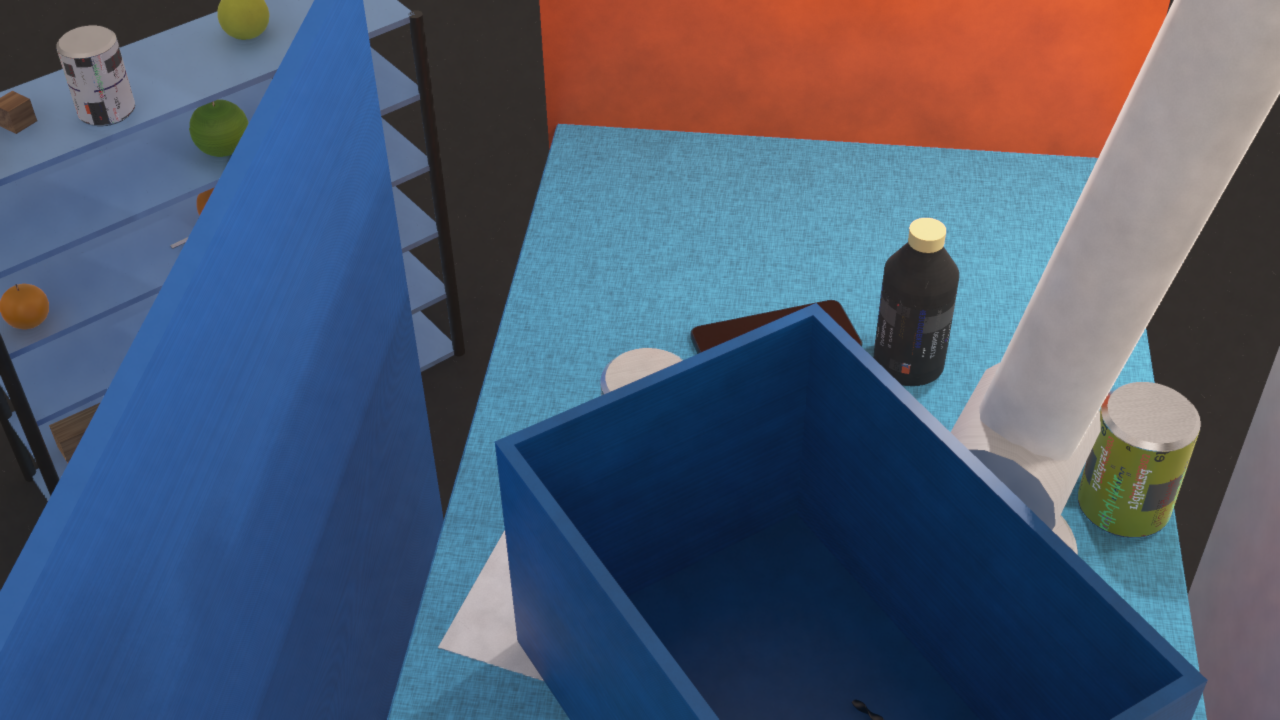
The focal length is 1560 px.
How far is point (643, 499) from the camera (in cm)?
114.1
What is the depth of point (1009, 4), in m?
1.505
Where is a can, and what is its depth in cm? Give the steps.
Position in the image: (1138, 459)
Edges: (1111, 533), (1161, 385)
Span in the image = sqrt((1161 - 1111)^2 + (533 - 385)^2) = 156 px
Real span: about 12.5 cm
Depth = focal length * real span / span in the image = 1560 * 12.5 / 156 = 125.0 cm
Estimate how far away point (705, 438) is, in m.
1.136
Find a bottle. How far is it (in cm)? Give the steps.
Position in the image: (917, 306)
Edges: (881, 296), (953, 307)
Span in the image = sqrt((953 - 881)^2 + (307 - 296)^2) = 73 px
Real span: about 6.1 cm
Depth = focal length * real span / span in the image = 1560 * 6.1 / 73 = 130.4 cm
